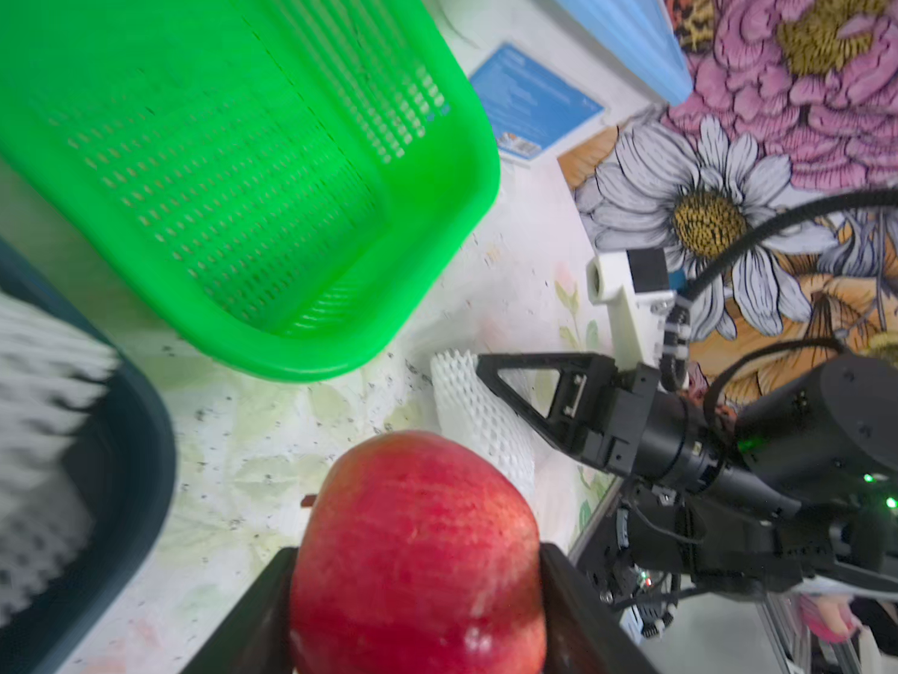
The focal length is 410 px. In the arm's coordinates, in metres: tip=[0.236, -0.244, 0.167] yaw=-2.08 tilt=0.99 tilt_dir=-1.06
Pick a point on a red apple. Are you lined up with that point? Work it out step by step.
Red apple: at (416, 589)
Going straight down, the gripper lands at: (422, 570)
Error right in the image ~ -0.017 m
Error up in the image ~ 0.002 m
Image right, in the arm's axes = (cos(yaw), sin(yaw)) = (cos(-2.08), sin(-2.08)) = (-0.487, -0.873)
Image up, in the arm's axes = (-sin(yaw), cos(yaw)) = (0.873, -0.487)
Move = error right * image right + error up * image up = -0.017 * (-0.487, -0.873) + 0.002 * (0.873, -0.487) = (0.010, 0.014) m
Target = tip + move = (0.236, -0.244) + (0.010, 0.014) = (0.246, -0.230) m
Distance to move = sqrt(0.010**2 + 0.014**2) = 0.017 m
Lined up (within 0.02 m)? 0.017 < 0.02, so yes
